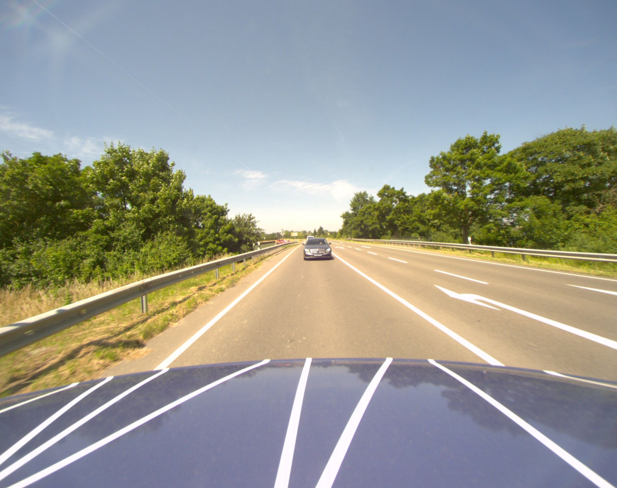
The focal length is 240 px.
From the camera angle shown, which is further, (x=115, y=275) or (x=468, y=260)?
(x=468, y=260)

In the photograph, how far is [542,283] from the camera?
24.6ft

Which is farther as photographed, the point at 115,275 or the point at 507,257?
the point at 507,257

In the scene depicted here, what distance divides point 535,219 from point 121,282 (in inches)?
916

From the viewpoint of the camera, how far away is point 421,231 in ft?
134

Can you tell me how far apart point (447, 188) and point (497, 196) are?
13.7ft

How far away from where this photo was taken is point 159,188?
50.4 ft

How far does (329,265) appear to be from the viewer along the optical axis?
1309 cm

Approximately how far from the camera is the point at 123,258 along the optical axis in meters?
12.2

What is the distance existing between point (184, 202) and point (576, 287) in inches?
729

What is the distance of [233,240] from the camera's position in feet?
95.6

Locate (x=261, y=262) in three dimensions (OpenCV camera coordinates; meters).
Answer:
(-3.13, 1.20, 15.64)

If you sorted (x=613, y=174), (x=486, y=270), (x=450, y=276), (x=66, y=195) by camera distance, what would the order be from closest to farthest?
(x=450, y=276)
(x=486, y=270)
(x=66, y=195)
(x=613, y=174)

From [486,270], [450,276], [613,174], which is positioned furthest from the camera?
[613,174]

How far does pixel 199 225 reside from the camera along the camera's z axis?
2892 centimetres

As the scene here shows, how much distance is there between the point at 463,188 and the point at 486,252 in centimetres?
644

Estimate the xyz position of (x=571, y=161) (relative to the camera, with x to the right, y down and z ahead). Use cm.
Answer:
(1918, -600, 1722)

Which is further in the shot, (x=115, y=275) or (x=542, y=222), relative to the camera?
(x=542, y=222)

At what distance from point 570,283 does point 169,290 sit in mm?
11502

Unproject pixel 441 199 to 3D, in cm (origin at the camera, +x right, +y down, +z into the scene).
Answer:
(1070, -359, 1908)

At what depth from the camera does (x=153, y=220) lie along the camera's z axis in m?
16.0

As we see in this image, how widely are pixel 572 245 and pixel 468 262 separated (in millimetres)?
6022

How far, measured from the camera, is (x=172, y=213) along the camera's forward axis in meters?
16.3
